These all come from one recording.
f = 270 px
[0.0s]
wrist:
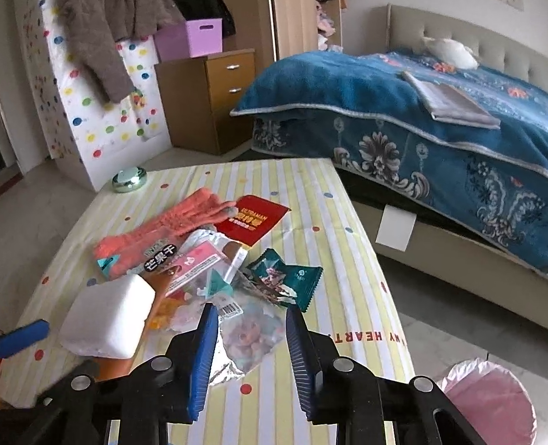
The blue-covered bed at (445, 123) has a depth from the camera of 381 millimetres.
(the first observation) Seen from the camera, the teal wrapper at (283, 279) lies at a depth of 253 millimetres.
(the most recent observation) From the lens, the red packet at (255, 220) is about 343 millimetres away.
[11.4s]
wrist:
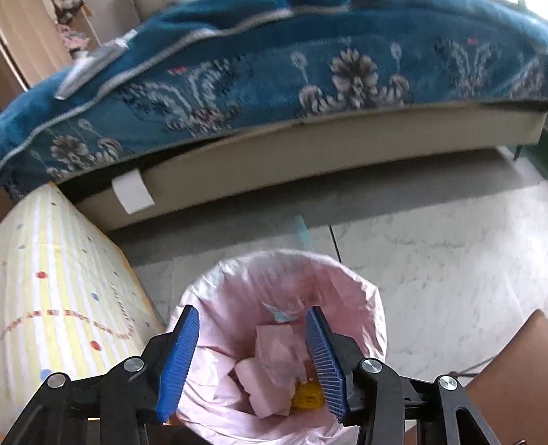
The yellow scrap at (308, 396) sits 371 millimetres from the camera.
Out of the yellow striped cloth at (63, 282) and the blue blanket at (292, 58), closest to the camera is the yellow striped cloth.
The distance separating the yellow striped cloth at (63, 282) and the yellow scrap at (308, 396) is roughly 401 millimetres.
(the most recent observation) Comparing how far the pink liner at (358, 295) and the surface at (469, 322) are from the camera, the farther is the surface at (469, 322).
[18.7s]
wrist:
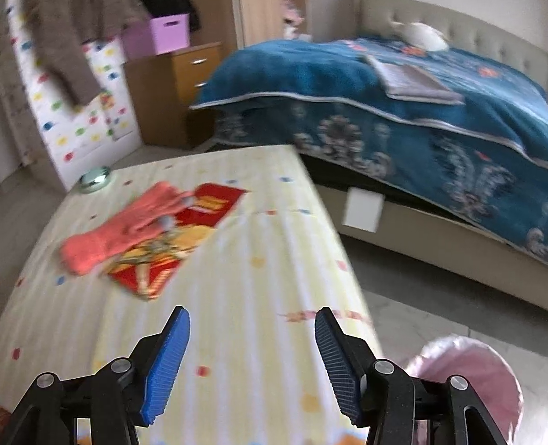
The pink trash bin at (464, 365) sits 338 millimetres from the camera.
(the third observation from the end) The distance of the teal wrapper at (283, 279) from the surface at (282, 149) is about 448 millimetres.
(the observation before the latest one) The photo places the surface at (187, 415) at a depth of 229 millimetres.
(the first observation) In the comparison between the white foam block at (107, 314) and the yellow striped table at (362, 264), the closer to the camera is the white foam block.
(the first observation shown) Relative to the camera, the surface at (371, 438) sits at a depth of 44 millimetres.
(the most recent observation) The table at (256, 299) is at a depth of 242 millimetres.
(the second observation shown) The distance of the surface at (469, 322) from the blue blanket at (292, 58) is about 629 millimetres.
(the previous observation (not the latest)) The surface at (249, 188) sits 645 millimetres from the camera.
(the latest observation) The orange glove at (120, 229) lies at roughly 306 millimetres from the camera.
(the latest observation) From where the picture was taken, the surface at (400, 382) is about 63 millimetres away.
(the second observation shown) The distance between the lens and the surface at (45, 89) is 352 millimetres.
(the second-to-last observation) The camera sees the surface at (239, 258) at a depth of 354 millimetres.
